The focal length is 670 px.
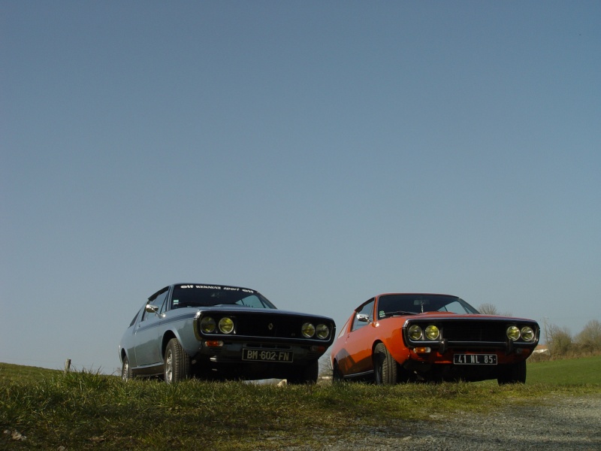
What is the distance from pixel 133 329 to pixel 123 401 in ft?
17.0

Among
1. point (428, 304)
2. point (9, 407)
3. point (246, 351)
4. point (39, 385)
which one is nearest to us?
point (9, 407)

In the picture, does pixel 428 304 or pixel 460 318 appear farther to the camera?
pixel 428 304

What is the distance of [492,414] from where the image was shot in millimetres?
6133

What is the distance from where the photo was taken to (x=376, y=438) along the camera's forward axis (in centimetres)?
470

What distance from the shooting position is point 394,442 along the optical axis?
4566mm

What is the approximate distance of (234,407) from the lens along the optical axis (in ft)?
18.4

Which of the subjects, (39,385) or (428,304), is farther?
(428,304)

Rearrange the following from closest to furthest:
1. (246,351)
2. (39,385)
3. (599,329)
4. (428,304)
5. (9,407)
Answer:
(9,407), (39,385), (246,351), (428,304), (599,329)

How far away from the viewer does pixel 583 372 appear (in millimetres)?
33062

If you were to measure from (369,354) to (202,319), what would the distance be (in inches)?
113

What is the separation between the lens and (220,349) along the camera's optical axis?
782 centimetres

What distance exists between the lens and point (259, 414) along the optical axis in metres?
5.43

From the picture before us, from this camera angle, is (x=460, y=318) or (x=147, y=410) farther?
(x=460, y=318)

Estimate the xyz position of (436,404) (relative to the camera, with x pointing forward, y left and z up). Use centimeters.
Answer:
(664, -134, -177)

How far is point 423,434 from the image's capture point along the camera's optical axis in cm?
491

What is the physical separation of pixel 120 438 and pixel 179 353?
364cm

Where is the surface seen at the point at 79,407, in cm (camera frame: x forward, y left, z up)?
(525, 173, -142)

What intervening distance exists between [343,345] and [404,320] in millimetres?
2665

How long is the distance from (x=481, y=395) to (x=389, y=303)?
2952mm

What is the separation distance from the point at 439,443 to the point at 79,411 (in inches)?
105

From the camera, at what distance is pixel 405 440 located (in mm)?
4629

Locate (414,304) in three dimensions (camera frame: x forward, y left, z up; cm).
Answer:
(1022, -173, -120)
